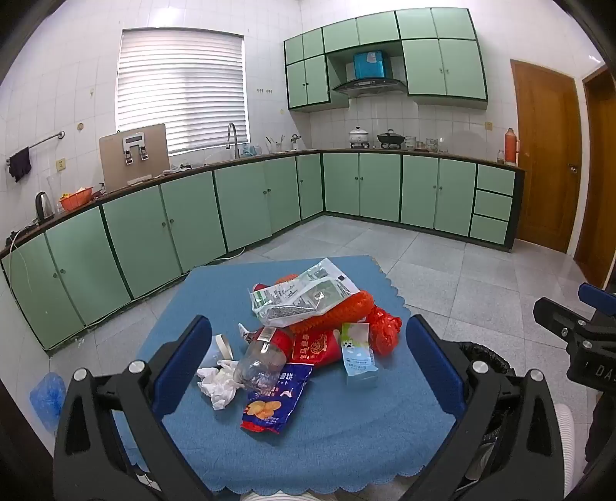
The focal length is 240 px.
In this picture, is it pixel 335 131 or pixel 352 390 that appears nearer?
pixel 352 390

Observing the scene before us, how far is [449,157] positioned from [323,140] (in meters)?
1.816

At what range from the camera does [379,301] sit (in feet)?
1.594

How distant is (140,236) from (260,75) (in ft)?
7.310

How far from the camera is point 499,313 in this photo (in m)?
1.027

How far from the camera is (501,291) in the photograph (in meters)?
1.189

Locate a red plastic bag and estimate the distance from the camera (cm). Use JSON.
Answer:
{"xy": [385, 328], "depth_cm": 35.4}

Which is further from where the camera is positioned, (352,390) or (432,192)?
(432,192)

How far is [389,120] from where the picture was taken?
7.720ft

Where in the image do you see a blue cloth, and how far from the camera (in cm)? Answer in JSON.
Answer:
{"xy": [339, 436], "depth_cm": 24.6}

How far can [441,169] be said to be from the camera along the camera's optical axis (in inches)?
70.74

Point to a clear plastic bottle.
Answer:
(261, 364)

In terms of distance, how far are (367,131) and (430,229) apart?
1432 mm

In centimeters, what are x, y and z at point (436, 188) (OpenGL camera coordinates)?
(115.5, 59.6, -189.5)

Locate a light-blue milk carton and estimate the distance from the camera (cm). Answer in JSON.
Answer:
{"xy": [358, 353], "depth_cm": 35.3}

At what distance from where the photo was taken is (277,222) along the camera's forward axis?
223.7 centimetres

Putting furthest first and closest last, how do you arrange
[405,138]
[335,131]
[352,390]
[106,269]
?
[335,131] → [405,138] → [106,269] → [352,390]

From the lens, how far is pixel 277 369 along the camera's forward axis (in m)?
0.306

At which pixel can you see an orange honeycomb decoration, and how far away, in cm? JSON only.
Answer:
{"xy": [339, 312], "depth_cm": 37.5}

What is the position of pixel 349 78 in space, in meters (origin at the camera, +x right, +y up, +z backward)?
(0.503, 2.216, -2.380)

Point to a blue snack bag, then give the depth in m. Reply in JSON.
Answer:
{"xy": [275, 401], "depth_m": 0.276}

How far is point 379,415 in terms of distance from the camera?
26.8 cm

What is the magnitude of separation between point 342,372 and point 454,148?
8.617ft
